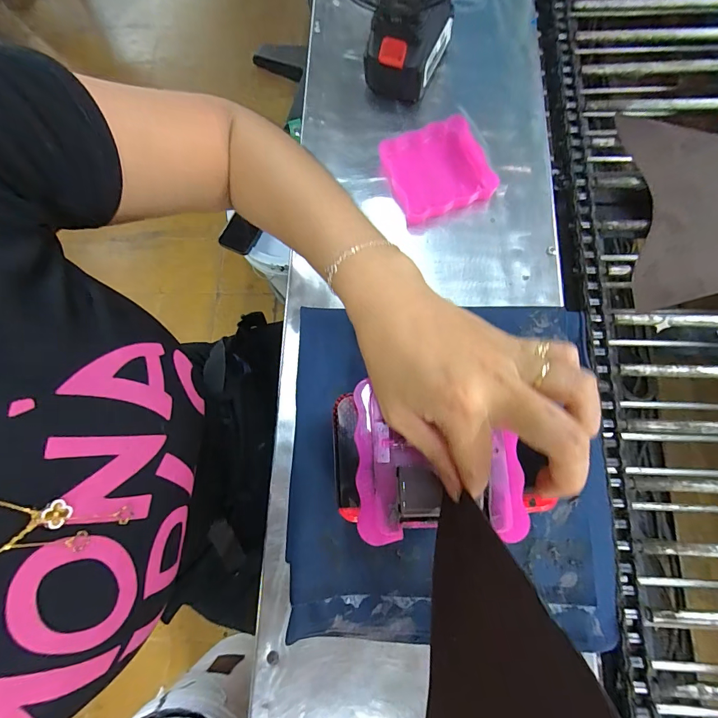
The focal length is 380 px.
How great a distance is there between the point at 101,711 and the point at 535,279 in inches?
55.93

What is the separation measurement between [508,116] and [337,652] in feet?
1.99

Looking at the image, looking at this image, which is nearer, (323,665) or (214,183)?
(214,183)

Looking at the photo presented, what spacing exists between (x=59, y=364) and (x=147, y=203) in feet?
0.48

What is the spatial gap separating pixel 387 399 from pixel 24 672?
8.15 inches

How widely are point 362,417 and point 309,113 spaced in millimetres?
409

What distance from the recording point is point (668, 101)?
478 millimetres

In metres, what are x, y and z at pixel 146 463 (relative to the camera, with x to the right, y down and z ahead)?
(-0.122, 0.060, 0.220)

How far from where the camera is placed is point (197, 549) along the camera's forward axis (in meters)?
0.37

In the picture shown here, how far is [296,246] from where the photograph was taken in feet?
0.96

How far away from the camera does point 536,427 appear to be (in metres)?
0.17

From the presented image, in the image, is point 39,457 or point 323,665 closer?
point 39,457

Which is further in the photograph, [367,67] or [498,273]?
[367,67]

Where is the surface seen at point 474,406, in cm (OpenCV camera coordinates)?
(5.2, 2.2, 17.4)

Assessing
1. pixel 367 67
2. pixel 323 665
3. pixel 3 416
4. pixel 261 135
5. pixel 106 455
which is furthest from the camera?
pixel 367 67

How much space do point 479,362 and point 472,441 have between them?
0.04 metres

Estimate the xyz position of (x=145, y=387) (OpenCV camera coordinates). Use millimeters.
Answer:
(-123, 16, 222)

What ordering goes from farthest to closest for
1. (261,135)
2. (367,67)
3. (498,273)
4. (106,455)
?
(367,67), (498,273), (261,135), (106,455)

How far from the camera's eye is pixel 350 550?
0.37 meters

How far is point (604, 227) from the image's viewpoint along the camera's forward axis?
17.52 inches

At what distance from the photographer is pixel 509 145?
46.5 cm

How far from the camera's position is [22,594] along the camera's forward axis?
0.17 m

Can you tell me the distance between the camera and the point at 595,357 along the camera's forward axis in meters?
0.41
